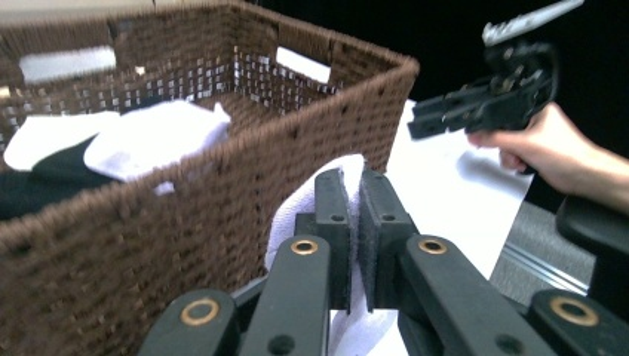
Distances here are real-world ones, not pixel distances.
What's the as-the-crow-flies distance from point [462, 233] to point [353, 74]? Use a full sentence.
From point [462, 233] to point [353, 74] it is 18.9 cm.
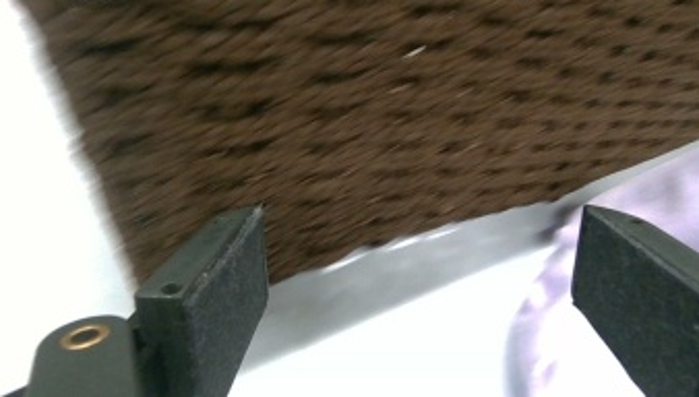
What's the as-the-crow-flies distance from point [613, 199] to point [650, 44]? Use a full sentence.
From point [613, 199] to point [650, 44] it is 9.0 cm.
